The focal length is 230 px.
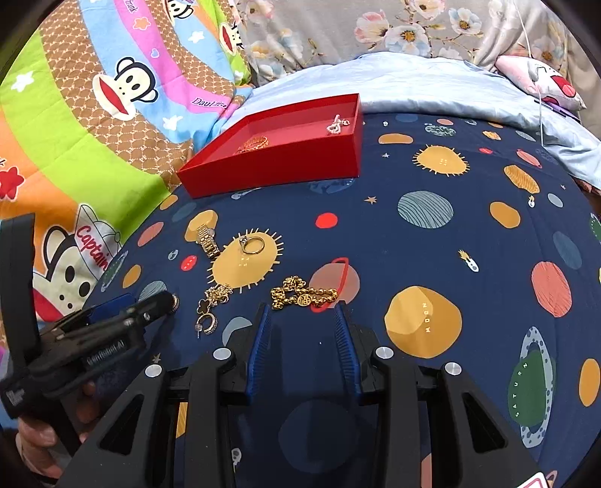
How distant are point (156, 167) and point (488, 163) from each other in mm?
543

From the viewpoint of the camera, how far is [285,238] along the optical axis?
197mm

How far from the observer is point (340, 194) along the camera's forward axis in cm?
21.7

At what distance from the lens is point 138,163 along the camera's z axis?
34.6 centimetres

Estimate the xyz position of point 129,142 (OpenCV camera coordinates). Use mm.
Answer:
(-356, -227, 339)

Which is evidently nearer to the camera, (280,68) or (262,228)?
(262,228)

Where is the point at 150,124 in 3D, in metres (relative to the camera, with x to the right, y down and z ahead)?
(-0.351, -0.297, 0.395)

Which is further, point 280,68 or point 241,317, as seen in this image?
point 280,68

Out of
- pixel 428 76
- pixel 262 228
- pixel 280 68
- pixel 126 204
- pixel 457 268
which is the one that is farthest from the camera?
pixel 280 68

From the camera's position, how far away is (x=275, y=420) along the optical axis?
10.2cm

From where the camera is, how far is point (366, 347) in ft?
0.27

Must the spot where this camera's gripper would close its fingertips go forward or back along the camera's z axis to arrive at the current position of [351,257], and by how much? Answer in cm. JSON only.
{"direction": "forward", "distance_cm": 3.6}

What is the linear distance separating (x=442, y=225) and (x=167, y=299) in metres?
0.23

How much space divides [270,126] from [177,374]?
0.47m

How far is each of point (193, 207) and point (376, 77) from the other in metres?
0.64

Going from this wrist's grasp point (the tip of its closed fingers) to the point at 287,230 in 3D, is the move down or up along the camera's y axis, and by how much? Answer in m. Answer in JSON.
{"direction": "up", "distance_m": 0.056}

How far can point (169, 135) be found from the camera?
17.37 inches

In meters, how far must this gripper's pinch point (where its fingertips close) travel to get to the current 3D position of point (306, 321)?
0.01

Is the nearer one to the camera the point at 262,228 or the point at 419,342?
the point at 419,342

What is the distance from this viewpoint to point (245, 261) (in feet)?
0.63

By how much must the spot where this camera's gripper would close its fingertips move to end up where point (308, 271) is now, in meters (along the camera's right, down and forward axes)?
(0.003, -0.023, 0.038)

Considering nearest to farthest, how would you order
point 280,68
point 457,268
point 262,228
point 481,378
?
point 481,378, point 457,268, point 262,228, point 280,68

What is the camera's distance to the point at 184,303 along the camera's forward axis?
0.583ft

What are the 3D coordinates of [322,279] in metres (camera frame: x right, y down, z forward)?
(0.014, 0.018, 0.159)

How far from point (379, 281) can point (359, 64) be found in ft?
3.64

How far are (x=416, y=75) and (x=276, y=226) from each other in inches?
29.60

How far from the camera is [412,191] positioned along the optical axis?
195 millimetres
